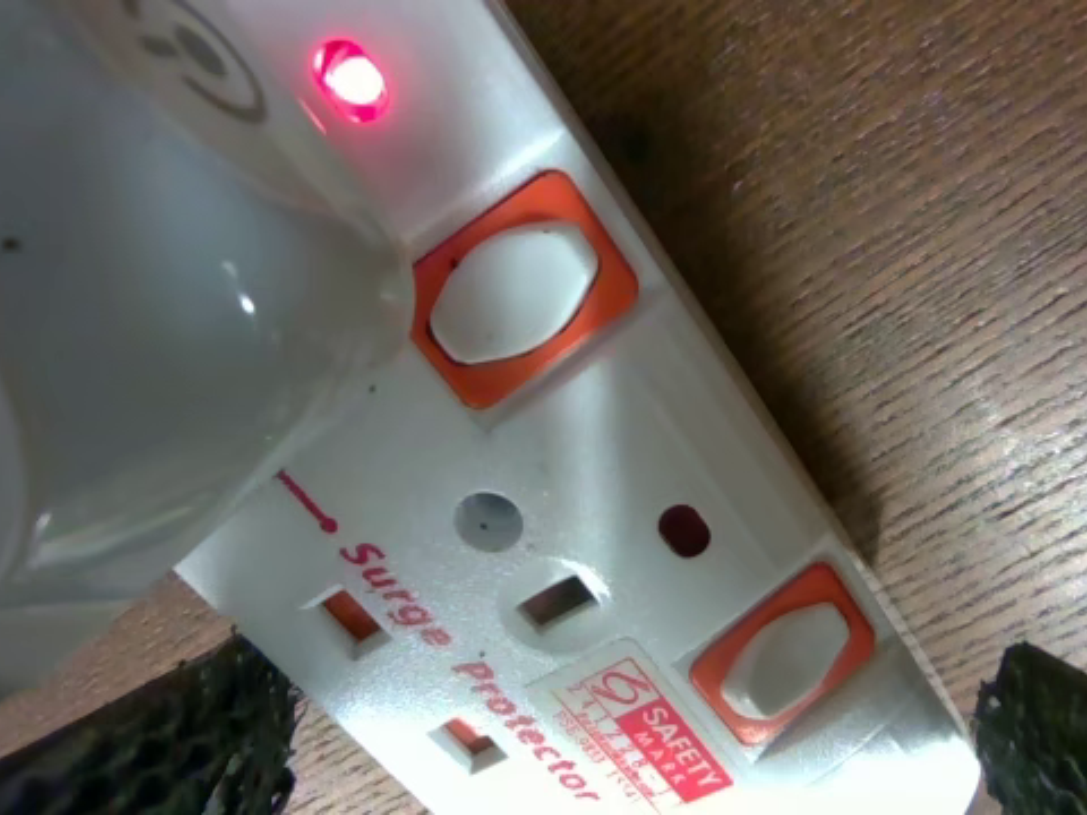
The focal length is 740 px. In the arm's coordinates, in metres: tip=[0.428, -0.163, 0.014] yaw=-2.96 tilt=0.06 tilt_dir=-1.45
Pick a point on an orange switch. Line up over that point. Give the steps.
Orange switch: pixel (524, 281)
Going straight down, the gripper lands at: (644, 675)
Gap right in the picture: about -0.012 m
Gap up in the picture: about 0.052 m
Picture right, in the arm's axes = (cos(yaw), sin(yaw)) = (cos(-2.96), sin(-2.96)) = (-0.984, -0.181)
Picture up, in the arm's axes = (-sin(yaw), cos(yaw)) = (0.181, -0.984)
Move = gap right * picture right + gap up * picture up = -0.012 * (-0.984, -0.181) + 0.052 * (0.181, -0.984) = (0.021, -0.049) m
New position = tip + move = (0.428, -0.163) + (0.021, -0.049) = (0.449, -0.212) m
Length of the move = sqrt(0.021^2 + (-0.049)^2) = 0.053 m
Lined up to begin with (within 0.02 m)? 0.053 >= 0.02, so no
